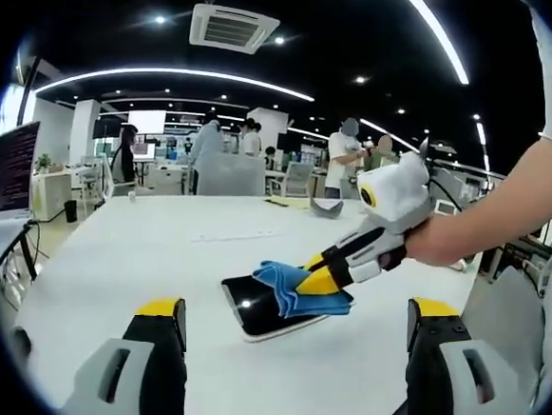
Depth reading at the spot at pixel 260,334? Answer: 10 inches
From where this photo was taken, how far away is the spot at pixel 403,317? Answer: 12 inches
Which is closer to the camera if you compare the spot at pixel 293,172 and the spot at pixel 306,259? Answer: The spot at pixel 306,259
What is the direct line distance between the spot at pixel 261,65 and the spot at pixel 216,275? Answer: 163 inches
Who is nearer to the camera, the spot at pixel 216,275 or the spot at pixel 159,69? Answer: The spot at pixel 216,275
What's the range from the camera to the spot at pixel 261,65? Answer: 129 inches
Tell me the distance between the spot at pixel 159,69 and the spot at pixel 260,334. Answer: 182 inches
